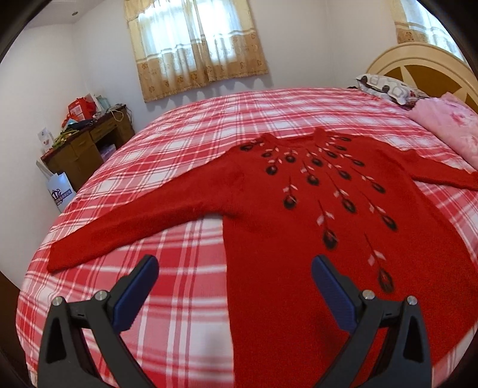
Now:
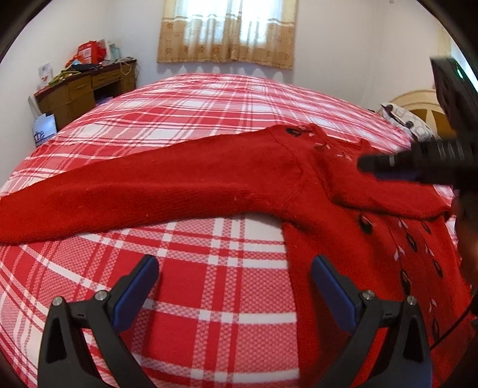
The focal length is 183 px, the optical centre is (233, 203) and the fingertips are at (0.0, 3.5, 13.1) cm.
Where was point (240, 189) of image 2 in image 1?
[197, 203]
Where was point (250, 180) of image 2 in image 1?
[208, 195]
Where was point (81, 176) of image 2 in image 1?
[109, 218]
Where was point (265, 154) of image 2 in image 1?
[220, 174]
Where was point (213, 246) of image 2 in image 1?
[184, 242]
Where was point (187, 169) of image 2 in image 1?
[170, 198]
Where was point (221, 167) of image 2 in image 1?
[191, 191]
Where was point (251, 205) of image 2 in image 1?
[204, 211]
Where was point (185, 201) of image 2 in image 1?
[167, 218]
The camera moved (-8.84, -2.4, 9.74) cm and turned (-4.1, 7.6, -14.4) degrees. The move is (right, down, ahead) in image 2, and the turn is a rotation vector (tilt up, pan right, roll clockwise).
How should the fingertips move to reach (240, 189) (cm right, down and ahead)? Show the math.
In image 1: (197, 203)
Lens distortion: small
Corrected for the turn = (197, 203) rotated by (4.1, -7.6, 14.4) degrees = (174, 177)
Shift in x = 174 − 240 = -66 px
Pixels from centre = 174 − 233 = -59 px
Depth = (focal length × move right − pixels from centre × move ahead) / shift = (183 × (-8.84) − (-59) × 9.74) / (-66) = (-1617.72 − (-574.66)) / (-66) = -1043.06 / (-66) = 15.8 cm
Right of the camera = (x − centre x) × depth / focal length = (240 − 233) × 15.8 / 183 = 0.6 cm
Down from the camera = (y − centre y) × depth / focal length = (189 − 203) × 15.8 / 183 = -1.2 cm
From the fingertips = (right, down, depth) − fingertips = (0.6, -1.2, 15.8) − (0.0, 3.5, 13.1) = (0.6, -4.7, 2.7) cm
Between the fingers? no
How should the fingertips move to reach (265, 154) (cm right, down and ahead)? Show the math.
In image 1: (220, 174)
Lens distortion: small
Corrected for the turn = (220, 174) rotated by (4.1, -7.6, 14.4) degrees = (205, 154)
Shift in x = 205 − 265 = -60 px
Pixels from centre = 205 − 233 = -28 px
Depth = (focal length × move right − pixels from centre × move ahead) / shift = (183 × (-8.84) − (-28) × 9.74) / (-60) = (-1617.72 − (-272.72)) / (-60) = -1345 / (-60) = 22.4 cm
Right of the camera ≈ 4.1 cm
Down from the camera ≈ -6.3 cm
From the fingertips = (right, down, depth) − fingertips = (4.1, -6.3, 22.4) − (0.0, 3.5, 13.1) = (4.1, -9.8, 9.3) cm
Between the fingers? no
